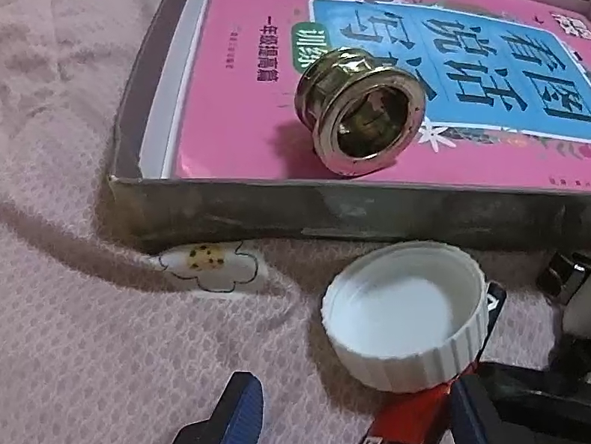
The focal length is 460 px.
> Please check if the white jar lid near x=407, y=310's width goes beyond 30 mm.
Yes.
